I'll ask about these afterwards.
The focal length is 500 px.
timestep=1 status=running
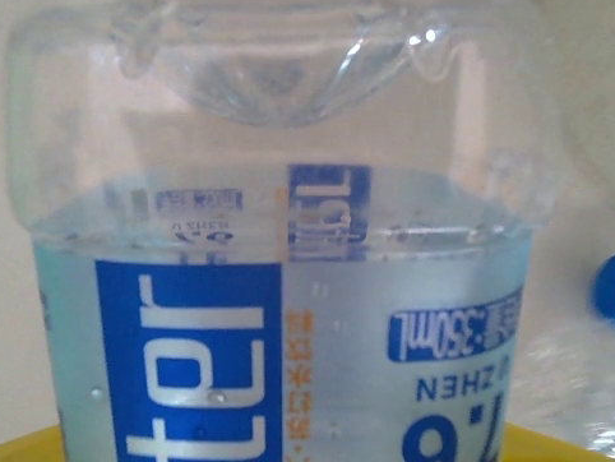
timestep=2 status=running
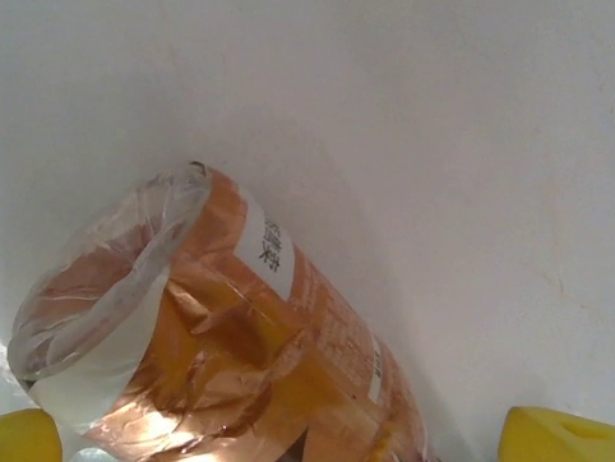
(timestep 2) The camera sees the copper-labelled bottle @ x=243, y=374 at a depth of 82 millimetres.
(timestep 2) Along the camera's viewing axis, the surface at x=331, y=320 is 103 millimetres out.
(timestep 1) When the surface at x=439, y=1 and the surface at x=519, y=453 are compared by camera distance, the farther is the surface at x=439, y=1.
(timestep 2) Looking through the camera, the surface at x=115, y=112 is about 125 millimetres away.
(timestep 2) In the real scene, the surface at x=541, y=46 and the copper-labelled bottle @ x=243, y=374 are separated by 143 millimetres, point to point.
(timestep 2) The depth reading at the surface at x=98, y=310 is 80 millimetres.
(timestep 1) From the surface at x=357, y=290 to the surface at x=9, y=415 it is 232 millimetres.
